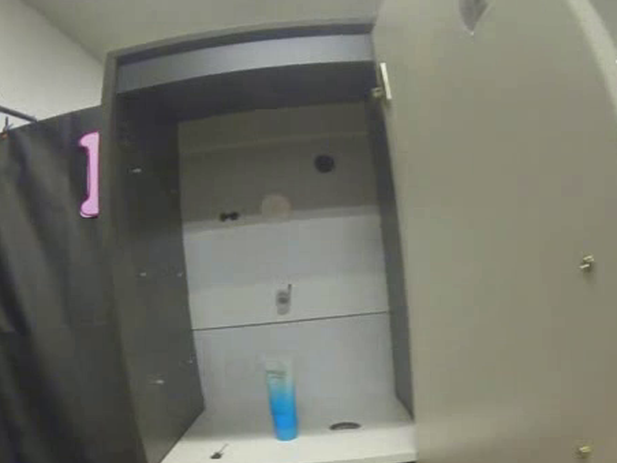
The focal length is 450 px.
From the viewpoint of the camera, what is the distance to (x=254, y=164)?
2.647 ft

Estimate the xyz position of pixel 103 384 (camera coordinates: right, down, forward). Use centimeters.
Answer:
(-52.9, 41.2, 98.5)

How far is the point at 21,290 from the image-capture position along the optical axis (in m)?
1.015

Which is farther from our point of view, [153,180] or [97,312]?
[97,312]

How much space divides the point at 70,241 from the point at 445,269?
1051 mm

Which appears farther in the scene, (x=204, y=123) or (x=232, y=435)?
(x=204, y=123)

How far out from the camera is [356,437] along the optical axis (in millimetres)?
520

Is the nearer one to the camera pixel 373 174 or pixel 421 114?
pixel 421 114

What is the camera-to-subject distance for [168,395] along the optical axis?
0.568m

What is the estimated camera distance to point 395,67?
480 mm

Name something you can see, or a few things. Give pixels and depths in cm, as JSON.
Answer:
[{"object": "blue translucent plastic tube", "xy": [280, 399], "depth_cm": 55.7}]

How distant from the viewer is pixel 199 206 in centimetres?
79.3

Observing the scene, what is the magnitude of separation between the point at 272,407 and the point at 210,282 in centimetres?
29.5

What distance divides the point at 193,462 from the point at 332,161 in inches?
23.73

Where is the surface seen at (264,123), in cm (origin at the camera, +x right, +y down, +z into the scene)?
(-8.3, -23.5, 82.0)

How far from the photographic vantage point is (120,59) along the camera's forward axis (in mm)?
545

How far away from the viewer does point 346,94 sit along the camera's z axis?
74.3cm

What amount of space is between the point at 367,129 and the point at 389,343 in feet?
1.453
